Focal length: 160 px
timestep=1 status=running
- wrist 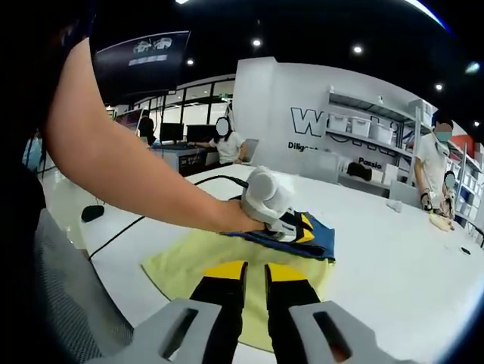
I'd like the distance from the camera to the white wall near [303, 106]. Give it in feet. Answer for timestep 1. 7.8 ft
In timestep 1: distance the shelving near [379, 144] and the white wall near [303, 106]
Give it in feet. 4.7 ft
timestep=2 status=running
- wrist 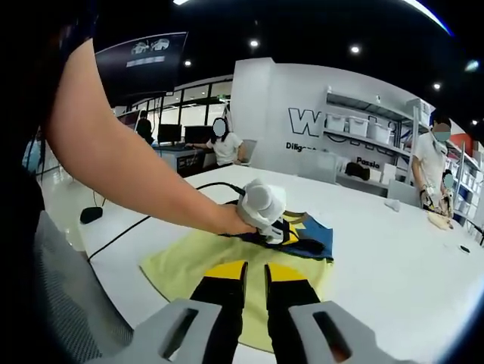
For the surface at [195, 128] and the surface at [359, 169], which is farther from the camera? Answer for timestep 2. the surface at [195, 128]
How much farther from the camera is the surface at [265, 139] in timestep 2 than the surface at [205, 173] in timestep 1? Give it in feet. 6.0 ft
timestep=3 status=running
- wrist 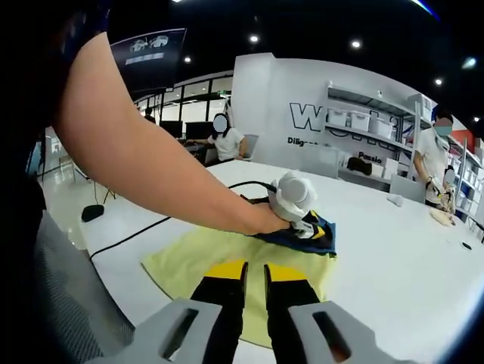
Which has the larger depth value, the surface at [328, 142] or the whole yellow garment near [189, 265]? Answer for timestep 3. the surface at [328, 142]
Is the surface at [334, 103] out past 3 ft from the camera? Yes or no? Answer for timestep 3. yes
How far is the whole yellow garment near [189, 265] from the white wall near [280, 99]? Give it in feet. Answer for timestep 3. 9.4 ft
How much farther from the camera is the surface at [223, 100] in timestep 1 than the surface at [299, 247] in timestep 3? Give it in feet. 9.8 ft
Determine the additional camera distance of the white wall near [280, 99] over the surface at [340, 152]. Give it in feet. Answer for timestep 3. 1.7 ft
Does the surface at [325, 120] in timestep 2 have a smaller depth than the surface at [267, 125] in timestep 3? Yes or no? yes
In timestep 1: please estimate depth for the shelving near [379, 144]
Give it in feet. 5.0 ft
